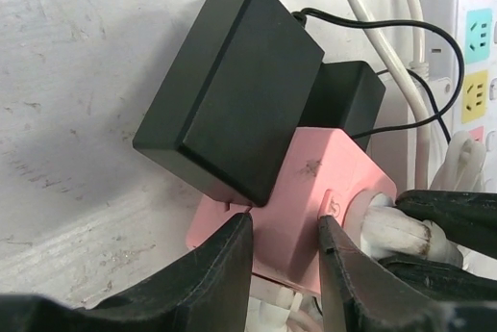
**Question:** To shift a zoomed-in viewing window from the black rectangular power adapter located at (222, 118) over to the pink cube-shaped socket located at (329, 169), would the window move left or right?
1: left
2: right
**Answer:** 2

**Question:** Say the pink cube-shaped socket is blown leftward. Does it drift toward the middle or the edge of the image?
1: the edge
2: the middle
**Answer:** 2

